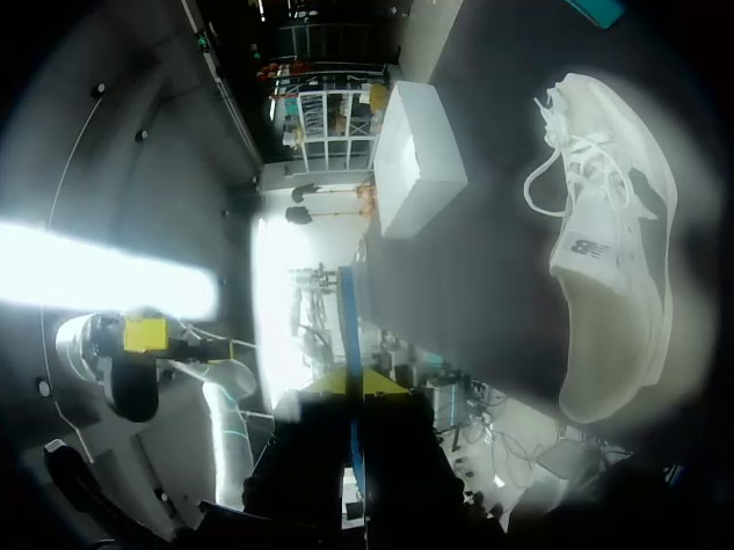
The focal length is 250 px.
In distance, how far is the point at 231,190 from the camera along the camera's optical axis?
14.041 feet

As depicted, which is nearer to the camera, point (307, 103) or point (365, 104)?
point (307, 103)

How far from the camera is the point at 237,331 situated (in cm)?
451.7

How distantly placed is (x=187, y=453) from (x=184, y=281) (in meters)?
2.561

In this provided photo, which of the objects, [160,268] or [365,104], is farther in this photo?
[365,104]

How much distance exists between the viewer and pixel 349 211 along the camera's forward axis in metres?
4.876

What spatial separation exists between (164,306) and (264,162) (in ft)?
12.883

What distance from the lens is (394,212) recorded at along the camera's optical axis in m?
0.584

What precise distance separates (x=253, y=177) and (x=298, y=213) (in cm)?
150.8

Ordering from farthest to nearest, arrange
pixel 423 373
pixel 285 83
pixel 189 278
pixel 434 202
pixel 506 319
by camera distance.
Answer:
1. pixel 189 278
2. pixel 285 83
3. pixel 423 373
4. pixel 434 202
5. pixel 506 319

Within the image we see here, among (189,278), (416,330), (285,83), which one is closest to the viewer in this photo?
(416,330)

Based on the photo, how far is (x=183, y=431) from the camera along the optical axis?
2.119 metres

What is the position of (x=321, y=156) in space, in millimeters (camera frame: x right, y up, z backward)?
(-962, 2574, -4824)

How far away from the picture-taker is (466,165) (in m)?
0.404

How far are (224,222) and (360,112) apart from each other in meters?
3.207

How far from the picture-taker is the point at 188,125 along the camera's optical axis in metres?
2.294

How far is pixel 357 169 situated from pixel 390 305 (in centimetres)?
449.4

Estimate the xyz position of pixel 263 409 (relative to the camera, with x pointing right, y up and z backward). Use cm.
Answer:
(-221.4, -292.1, -439.5)

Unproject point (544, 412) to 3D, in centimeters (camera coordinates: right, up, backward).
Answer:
(24.3, -18.4, -22.6)

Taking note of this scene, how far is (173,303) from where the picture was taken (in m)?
2.568

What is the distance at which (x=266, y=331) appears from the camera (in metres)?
4.629

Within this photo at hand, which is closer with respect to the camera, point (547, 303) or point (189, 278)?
point (547, 303)

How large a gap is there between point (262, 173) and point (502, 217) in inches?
220.58
